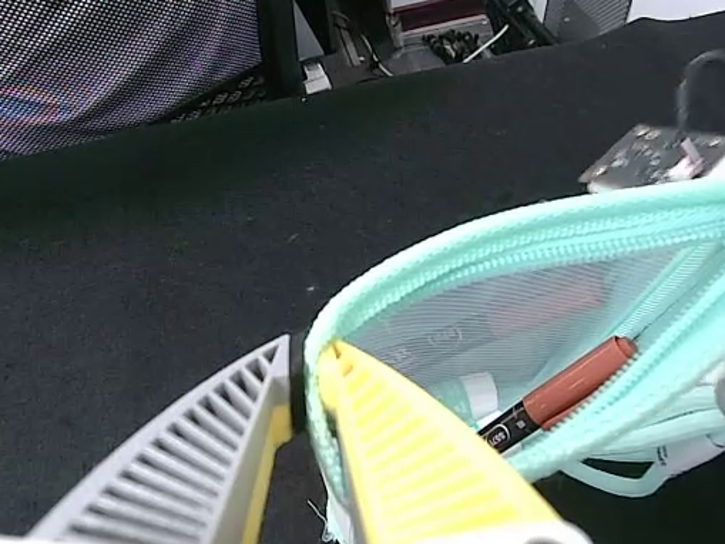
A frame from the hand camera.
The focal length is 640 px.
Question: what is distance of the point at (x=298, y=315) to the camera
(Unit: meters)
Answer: 0.365 m

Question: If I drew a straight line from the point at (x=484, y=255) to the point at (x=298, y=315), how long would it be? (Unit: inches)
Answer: 9.0 in

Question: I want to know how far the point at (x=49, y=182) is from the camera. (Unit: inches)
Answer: 19.3 in

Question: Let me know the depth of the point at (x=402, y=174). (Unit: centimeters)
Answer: 40.8 cm

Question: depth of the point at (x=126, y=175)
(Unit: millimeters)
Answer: 474 mm

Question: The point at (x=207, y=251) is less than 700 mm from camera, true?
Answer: Yep

